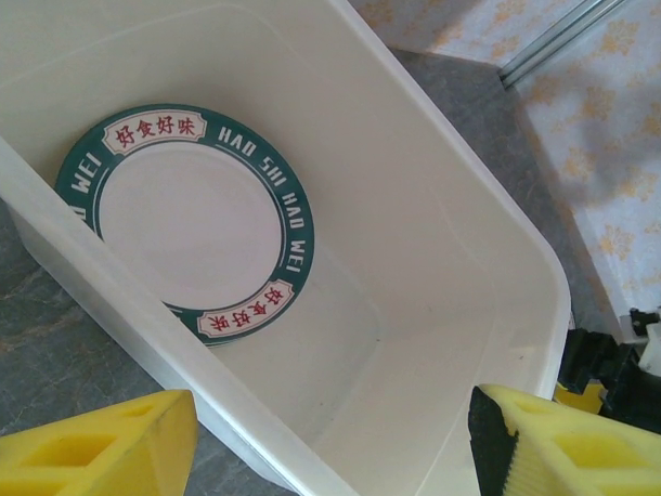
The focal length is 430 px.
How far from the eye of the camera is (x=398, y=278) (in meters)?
0.385

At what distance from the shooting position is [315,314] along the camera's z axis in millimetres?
388

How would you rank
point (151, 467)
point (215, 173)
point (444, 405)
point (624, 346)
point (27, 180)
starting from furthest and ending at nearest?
1. point (624, 346)
2. point (215, 173)
3. point (444, 405)
4. point (27, 180)
5. point (151, 467)

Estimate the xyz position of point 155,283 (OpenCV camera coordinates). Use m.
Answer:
(-0.121, 0.024, 0.293)

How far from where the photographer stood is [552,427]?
0.070 meters

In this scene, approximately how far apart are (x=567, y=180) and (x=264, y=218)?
1.976 ft

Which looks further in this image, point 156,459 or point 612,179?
point 612,179

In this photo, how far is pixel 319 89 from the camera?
31.3 cm

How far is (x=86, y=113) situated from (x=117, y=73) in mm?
33

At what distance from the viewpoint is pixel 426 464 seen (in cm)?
25.2

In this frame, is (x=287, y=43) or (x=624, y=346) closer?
(x=287, y=43)

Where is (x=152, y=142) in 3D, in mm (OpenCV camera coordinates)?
(-131, -78, 311)

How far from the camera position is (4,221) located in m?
0.290

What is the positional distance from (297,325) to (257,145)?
158mm

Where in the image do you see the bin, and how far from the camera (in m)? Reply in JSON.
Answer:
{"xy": [452, 196], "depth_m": 0.306}

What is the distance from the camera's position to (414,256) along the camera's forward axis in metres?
0.360

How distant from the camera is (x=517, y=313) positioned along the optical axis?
0.999ft

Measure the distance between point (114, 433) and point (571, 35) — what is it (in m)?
0.820
